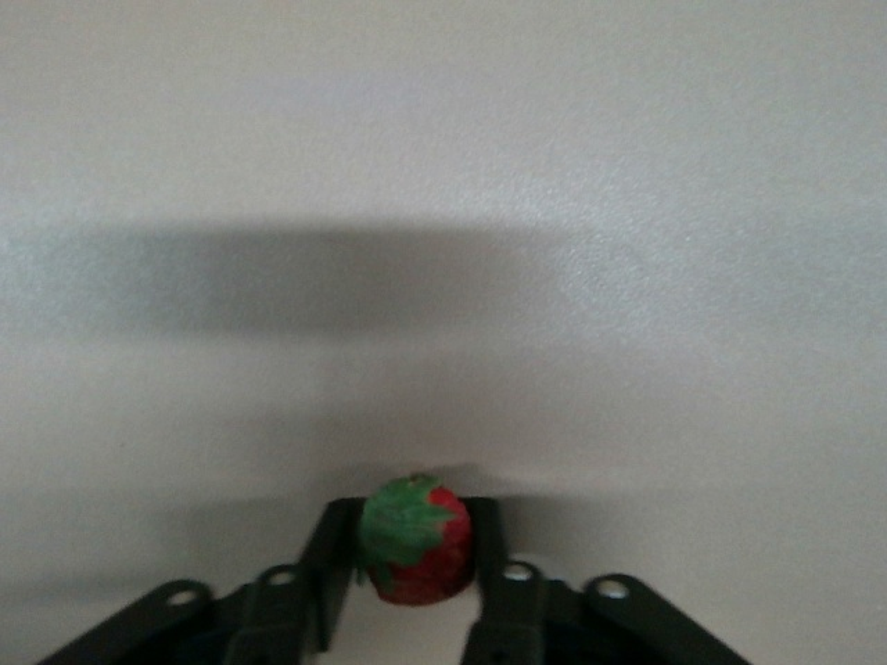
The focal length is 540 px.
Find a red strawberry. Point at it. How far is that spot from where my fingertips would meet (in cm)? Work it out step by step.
Where the fingertips would meet: pixel (411, 529), depth ~ 16.4 cm
Red strawberry: pixel (413, 534), depth ~ 12.9 cm
Forward = object depth - fingertip depth = 12.9 - 16.4 = -3.5 cm
Right of the fingertips ~ 0.3 cm
Down from the fingertips ~ -1.2 cm
Distance = sqrt(forward**2 + right**2 + down**2) = sqrt((-3.5)**2 + 0.3**2 + (-1.2)**2) = 3.7 cm
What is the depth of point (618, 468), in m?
0.150
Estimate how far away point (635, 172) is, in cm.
13.9
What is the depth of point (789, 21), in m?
0.133
